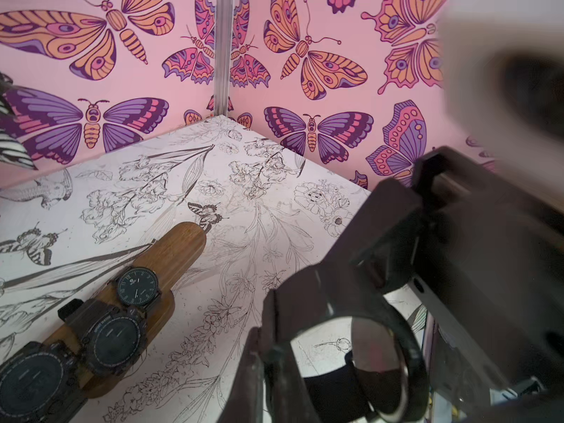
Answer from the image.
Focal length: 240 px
Input: Which is farther out, pixel 270,150 or pixel 356,246?
Output: Pixel 270,150
Input: how far is pixel 46,124 from pixel 356,246 in real life
Report lengths in inches.
Output: 24.5 inches
Input: Need the farther of pixel 218,284 and pixel 159,141 from the camera.
Output: Pixel 159,141
Input: Between pixel 46,124 and pixel 238,21, which is further from where the shot was taken?
Output: Pixel 238,21
Input: How far does pixel 11,43 lie from the point of view of this shot? Report lengths in inches.
Output: 13.9 inches
